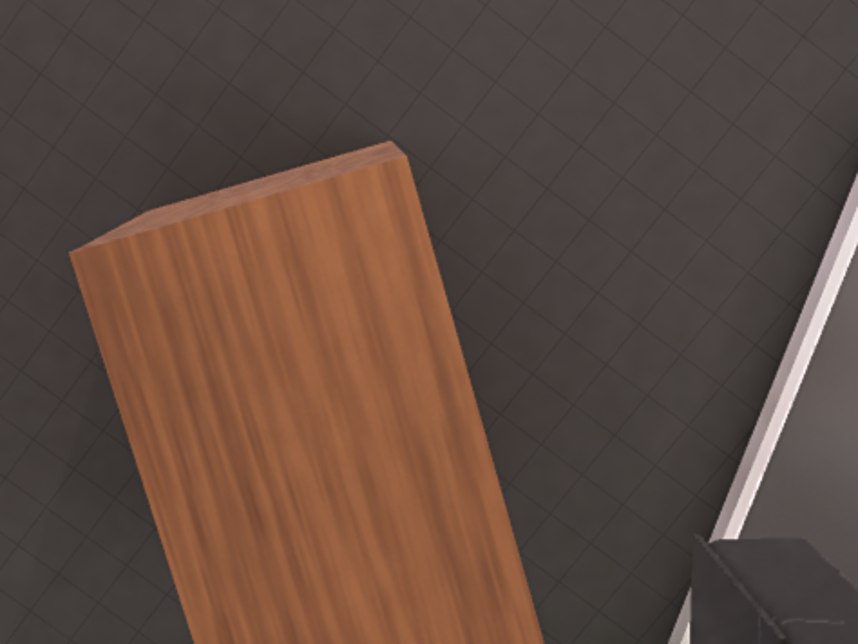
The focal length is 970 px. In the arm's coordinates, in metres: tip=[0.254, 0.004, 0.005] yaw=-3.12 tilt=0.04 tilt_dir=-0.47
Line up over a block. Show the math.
Block: at (306, 413)
Going straight down, the gripper lands at: (332, 499)
Offset right in the image ~ -0.004 m
Offset up in the image ~ 0.014 m
Image right, in the arm's axes = (cos(yaw), sin(yaw)) = (cos(-3.12), sin(-3.12)) = (-1.000, -0.022)
Image up, in the arm's axes = (-sin(yaw), cos(yaw)) = (0.022, -1.000)
Move = offset right * image right + offset up * image up = -0.004 * (-1.000, -0.022) + 0.014 * (0.022, -1.000) = (0.004, -0.014) m
Goal = tip + move = (0.254, 0.004) + (0.004, -0.014) = (0.258, -0.010) m
Length of the move = sqrt(0.004**2 + (-0.014)**2) = 0.015 m
Already lined up (within 0.02 m)? 0.015 < 0.02, so yes
